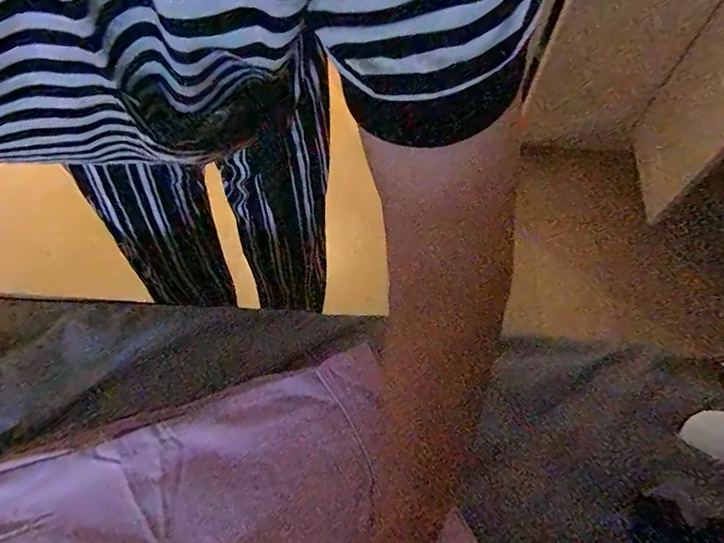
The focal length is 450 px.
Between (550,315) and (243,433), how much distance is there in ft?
1.341

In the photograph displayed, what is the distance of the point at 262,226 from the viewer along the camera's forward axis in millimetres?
611

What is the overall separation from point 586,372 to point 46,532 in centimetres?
56.1

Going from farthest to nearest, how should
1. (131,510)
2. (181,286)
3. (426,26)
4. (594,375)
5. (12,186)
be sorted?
1. (12,186)
2. (181,286)
3. (594,375)
4. (131,510)
5. (426,26)

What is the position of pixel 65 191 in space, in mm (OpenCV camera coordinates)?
(-1080, -292, 1654)

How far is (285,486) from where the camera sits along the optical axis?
1.362 feet

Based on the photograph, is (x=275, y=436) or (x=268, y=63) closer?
(x=268, y=63)

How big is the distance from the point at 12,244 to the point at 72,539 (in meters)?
1.482

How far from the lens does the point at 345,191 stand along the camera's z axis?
0.986m

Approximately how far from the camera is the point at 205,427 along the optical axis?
420 mm

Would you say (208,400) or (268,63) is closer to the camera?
(268,63)

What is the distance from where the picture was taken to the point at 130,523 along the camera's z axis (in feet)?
1.272

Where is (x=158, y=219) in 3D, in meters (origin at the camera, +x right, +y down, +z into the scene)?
(-0.269, -0.069, 0.600)

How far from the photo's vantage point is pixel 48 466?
40.2cm

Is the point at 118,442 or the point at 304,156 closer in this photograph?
the point at 118,442

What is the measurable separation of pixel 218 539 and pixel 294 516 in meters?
0.065

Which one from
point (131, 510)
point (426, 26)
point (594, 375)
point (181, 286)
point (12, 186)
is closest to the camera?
point (426, 26)

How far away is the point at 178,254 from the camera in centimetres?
66.3

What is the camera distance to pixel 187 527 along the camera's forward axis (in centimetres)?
38.8

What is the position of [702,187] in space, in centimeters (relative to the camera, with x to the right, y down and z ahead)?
(32.7, -8.1, 43.5)

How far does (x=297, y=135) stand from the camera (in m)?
0.514

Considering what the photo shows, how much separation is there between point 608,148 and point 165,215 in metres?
0.543

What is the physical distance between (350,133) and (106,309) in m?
0.606
